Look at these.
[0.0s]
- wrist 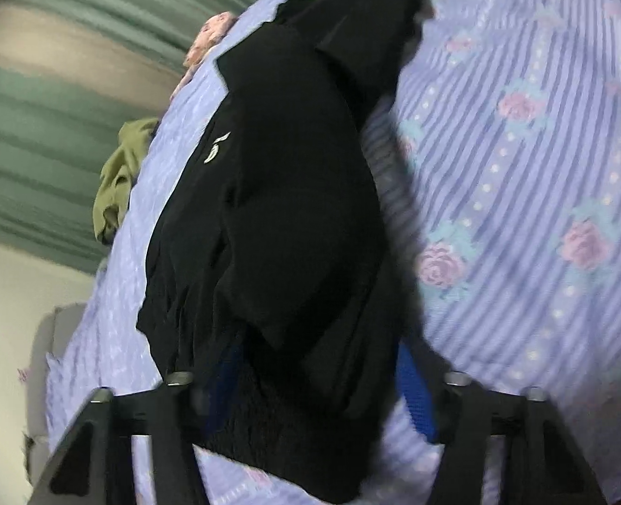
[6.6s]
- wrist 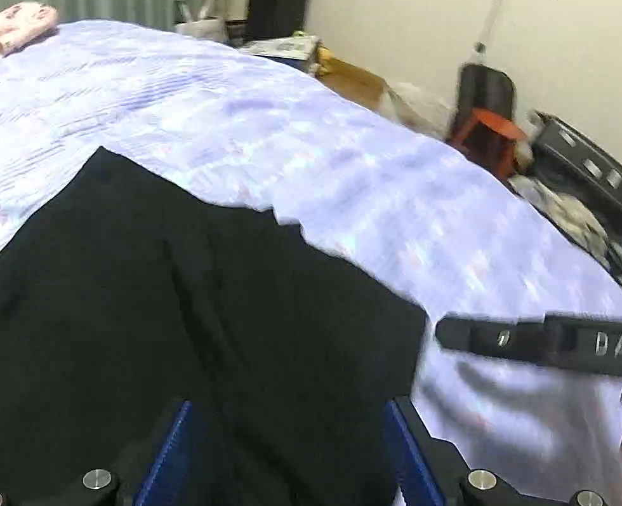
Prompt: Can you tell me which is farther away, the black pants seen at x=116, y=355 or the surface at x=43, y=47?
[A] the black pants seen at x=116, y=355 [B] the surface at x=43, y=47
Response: B

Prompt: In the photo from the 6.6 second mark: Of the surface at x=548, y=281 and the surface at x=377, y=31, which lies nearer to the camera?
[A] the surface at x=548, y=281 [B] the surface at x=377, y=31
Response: A

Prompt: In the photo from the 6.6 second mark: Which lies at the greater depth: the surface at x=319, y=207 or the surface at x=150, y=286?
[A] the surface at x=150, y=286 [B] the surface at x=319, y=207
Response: B

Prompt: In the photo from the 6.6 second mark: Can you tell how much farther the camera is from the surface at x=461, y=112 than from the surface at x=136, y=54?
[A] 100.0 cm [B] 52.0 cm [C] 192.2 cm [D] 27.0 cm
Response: A

